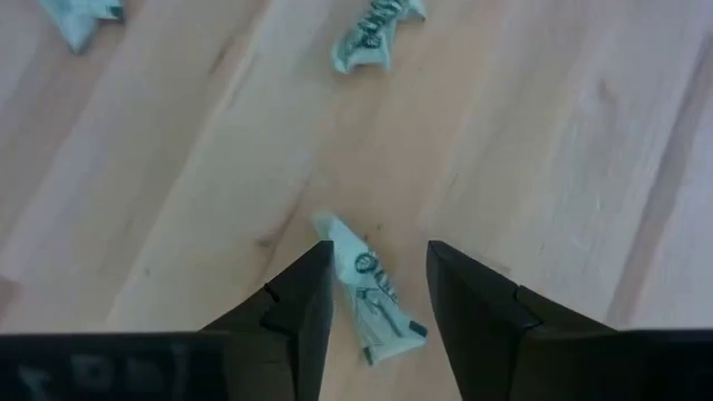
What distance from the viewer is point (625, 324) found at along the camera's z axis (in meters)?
0.145

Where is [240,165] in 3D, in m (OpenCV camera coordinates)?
(-0.043, -0.013, 0.139)

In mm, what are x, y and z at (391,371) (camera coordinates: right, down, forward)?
(14, 64, 135)

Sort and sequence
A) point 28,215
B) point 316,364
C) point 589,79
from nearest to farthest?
1. point 316,364
2. point 28,215
3. point 589,79

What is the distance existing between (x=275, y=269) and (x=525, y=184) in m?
0.104

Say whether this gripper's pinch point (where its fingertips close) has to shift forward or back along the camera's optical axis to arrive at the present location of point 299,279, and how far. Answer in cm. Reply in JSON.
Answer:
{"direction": "back", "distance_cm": 3.1}

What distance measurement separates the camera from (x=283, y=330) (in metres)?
0.058

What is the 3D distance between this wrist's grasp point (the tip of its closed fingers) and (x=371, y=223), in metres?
0.033

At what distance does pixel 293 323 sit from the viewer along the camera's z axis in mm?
61

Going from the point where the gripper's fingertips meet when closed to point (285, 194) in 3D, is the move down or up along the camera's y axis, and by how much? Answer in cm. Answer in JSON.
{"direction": "up", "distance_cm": 2.0}

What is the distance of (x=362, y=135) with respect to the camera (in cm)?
14.4

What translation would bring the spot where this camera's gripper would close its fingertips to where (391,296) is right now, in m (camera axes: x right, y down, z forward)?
(0.003, 0.018, 0.025)

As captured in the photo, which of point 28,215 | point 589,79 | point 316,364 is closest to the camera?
point 316,364

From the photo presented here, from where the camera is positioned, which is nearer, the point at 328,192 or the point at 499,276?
the point at 499,276

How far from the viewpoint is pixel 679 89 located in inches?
6.22

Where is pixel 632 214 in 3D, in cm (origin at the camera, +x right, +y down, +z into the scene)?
(11.6, 0.7, 15.0)

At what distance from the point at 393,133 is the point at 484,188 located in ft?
0.139

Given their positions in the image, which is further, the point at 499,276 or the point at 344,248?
the point at 344,248

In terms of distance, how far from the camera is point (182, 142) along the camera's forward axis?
13.8cm

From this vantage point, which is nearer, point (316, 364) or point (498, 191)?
point (316, 364)

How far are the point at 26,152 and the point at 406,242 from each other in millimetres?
145

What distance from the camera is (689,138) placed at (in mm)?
156

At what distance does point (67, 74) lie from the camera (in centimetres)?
13.7

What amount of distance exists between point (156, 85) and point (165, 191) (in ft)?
0.136

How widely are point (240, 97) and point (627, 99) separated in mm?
163

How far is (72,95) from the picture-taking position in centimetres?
13.6

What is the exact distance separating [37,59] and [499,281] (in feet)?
0.580
